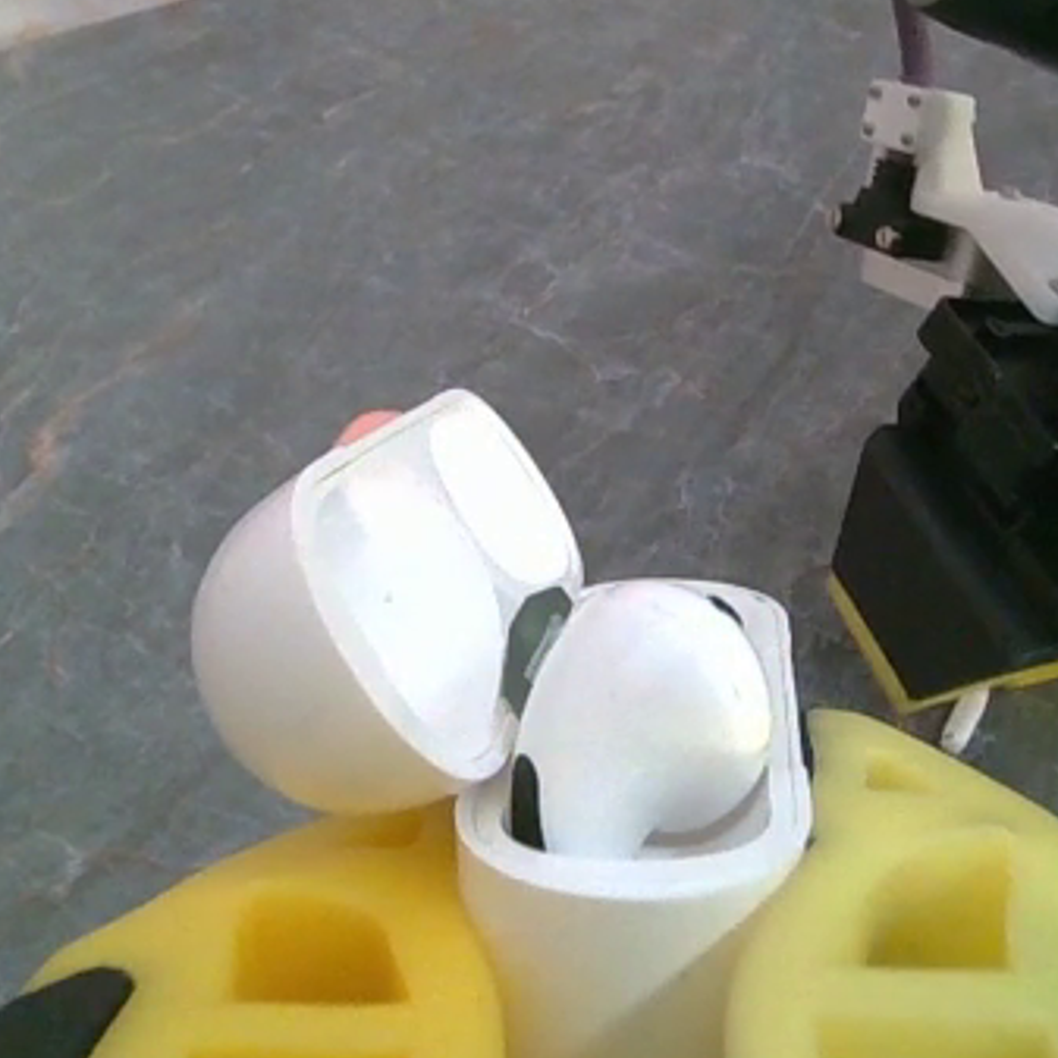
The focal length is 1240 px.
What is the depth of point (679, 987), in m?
0.065
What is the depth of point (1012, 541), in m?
0.245
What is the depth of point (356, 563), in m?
0.072
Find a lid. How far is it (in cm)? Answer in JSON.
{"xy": [359, 651], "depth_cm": 6.6}
